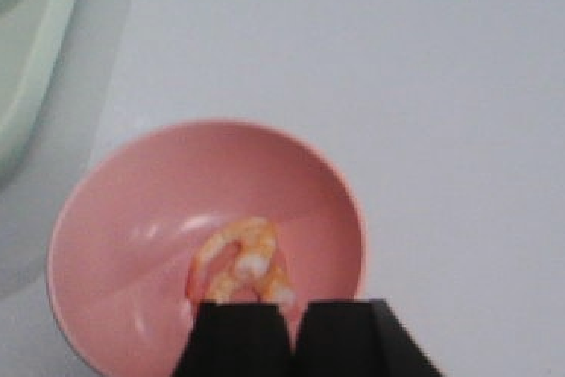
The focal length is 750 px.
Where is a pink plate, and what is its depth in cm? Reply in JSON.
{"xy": [134, 222], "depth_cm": 35.9}
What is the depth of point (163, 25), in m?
0.48
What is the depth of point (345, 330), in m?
0.11
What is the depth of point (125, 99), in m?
0.44
